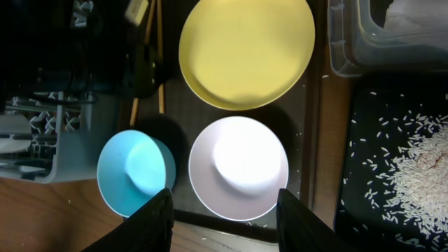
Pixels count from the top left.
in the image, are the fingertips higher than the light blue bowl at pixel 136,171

No.

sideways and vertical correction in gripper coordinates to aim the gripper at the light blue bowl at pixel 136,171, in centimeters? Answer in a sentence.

It's 13.9 centimeters to the left and 14.8 centimeters down.

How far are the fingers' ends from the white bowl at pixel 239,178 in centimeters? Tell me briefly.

Roughly 21.4 centimeters.

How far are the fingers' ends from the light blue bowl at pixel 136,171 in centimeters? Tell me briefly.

Roughly 30.5 centimeters.

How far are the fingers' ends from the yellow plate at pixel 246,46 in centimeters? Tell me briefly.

Roughly 26.5 centimeters.

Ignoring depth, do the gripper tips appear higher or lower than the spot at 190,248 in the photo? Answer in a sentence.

The gripper tips are higher in the photo.

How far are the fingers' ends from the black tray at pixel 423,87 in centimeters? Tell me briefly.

Roughly 27.6 centimeters.

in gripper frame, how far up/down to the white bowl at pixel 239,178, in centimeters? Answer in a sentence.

The gripper's vertical error to the white bowl at pixel 239,178, expressed in its own frame, is 12.1 centimeters down.

